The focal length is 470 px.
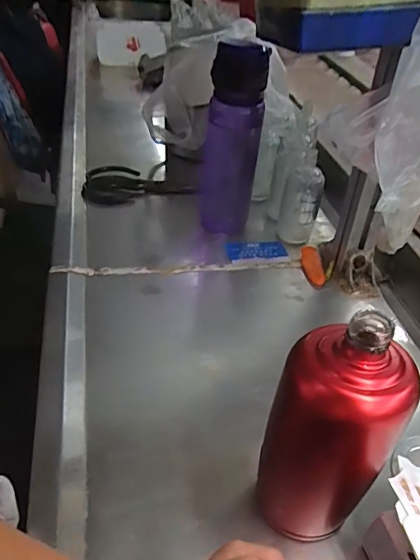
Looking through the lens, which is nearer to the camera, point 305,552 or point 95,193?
point 305,552

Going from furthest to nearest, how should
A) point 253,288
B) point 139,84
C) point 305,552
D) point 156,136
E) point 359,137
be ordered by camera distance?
point 139,84
point 156,136
point 253,288
point 359,137
point 305,552

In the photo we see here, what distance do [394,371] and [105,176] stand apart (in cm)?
68.8

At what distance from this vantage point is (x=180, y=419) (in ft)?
2.718

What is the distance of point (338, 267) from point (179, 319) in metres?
0.244

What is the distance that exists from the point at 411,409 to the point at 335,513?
0.110 meters

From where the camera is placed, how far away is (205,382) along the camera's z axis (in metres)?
0.803

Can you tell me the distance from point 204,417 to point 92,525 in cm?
50.3

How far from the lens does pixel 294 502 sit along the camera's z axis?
32.3cm

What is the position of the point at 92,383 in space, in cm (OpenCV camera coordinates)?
(-19.5, 17.6, 76.2)

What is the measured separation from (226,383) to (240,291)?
192 mm

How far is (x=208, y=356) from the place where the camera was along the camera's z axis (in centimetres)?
78.3

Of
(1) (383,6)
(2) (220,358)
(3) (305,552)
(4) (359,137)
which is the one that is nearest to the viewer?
(3) (305,552)

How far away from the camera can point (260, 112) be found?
0.668 m

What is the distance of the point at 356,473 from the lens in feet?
0.961

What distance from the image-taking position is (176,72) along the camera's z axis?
81.2cm

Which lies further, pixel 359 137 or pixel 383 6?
pixel 359 137

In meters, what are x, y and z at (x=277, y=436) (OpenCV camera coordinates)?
(0.048, 0.114, 0.323)

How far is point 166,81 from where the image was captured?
2.699 ft

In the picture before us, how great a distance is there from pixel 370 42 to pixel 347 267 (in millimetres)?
266

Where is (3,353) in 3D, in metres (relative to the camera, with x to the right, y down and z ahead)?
(-0.445, 0.167, 1.009)

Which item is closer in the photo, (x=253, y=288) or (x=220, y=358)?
(x=253, y=288)

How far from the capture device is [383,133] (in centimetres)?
40.8
